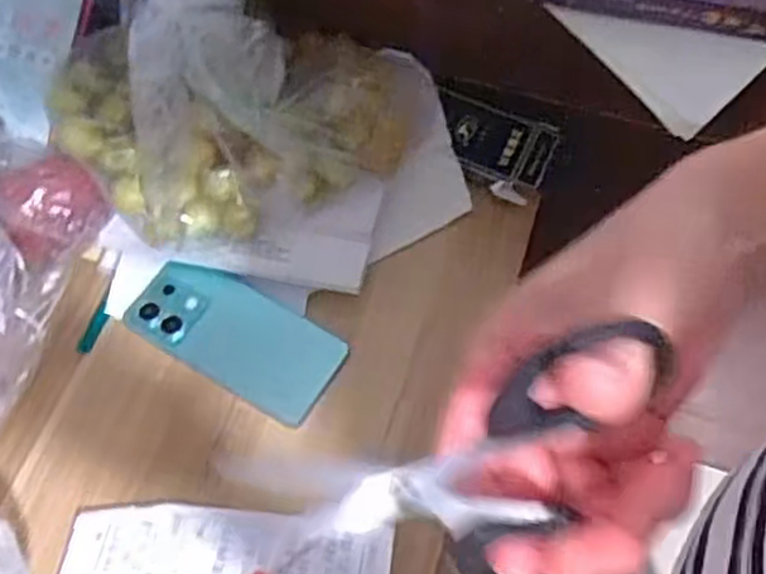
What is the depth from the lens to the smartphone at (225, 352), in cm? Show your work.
Edges: (148, 283), (324, 392)
Actual span across the line of sight ≈ 15.7 cm
Span in the image = √((324 − 148)² + (392 − 283)²) = 207 px
Focal length ≈ 830 px
Depth = focal length × actual span / span in the image = 830 × 15.7 / 207 = 63.0 cm
